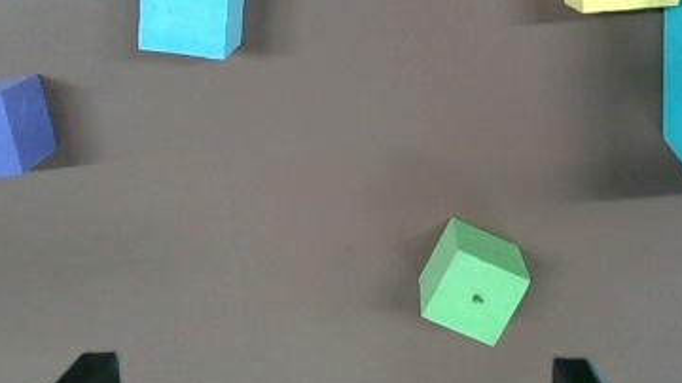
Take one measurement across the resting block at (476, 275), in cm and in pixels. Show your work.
Real size ≈ 7.6 cm
Opposite edges: (450, 328), (495, 238)
Size in the image = sqrt((495 - 450)^2 + (328 - 238)^2) = 101 px
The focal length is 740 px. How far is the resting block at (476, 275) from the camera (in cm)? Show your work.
Depth = focal length * real size / size in the image = 740 * 7.6 / 101 = 55.7 cm
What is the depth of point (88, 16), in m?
0.545
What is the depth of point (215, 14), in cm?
48.6
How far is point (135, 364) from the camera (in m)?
0.621
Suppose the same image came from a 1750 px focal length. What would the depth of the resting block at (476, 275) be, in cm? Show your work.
Depth = focal length * real size / size in the image = 1750 * 7.6 / 101 = 131.7 cm
